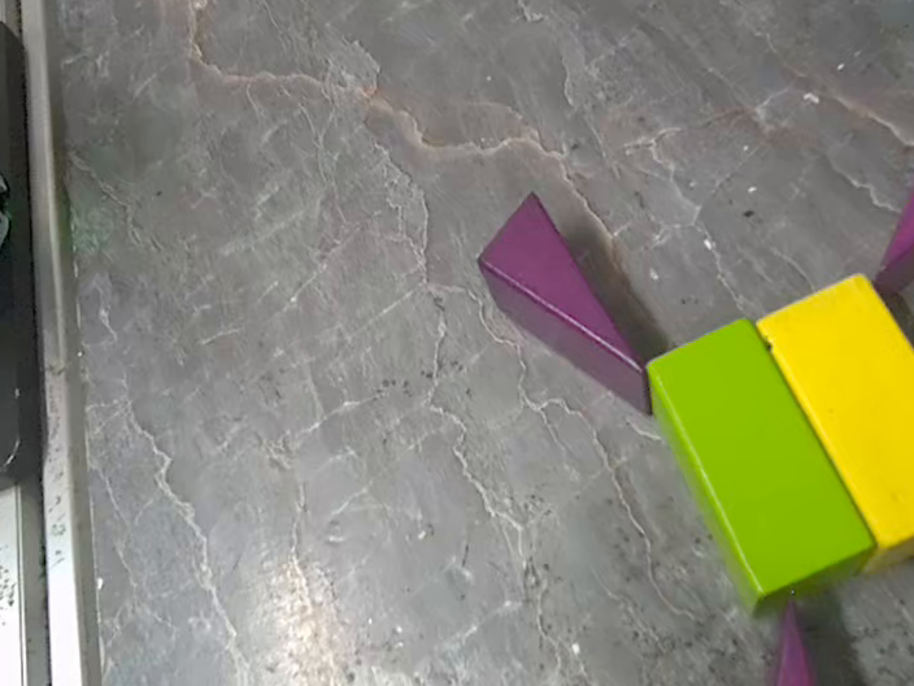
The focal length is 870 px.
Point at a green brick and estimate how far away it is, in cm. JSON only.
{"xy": [795, 537], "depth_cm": 19.9}
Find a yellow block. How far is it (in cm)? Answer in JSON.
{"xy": [889, 429], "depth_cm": 20.4}
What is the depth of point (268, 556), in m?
0.255
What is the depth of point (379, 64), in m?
0.324
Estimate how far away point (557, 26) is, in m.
0.314
